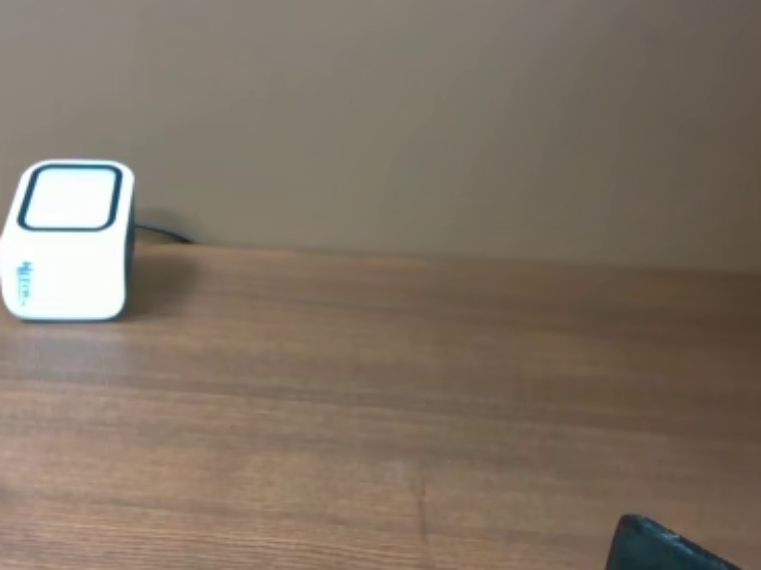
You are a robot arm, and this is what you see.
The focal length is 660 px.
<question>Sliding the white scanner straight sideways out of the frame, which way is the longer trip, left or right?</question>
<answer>Right.</answer>
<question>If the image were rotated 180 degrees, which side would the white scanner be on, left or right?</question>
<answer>Right.</answer>
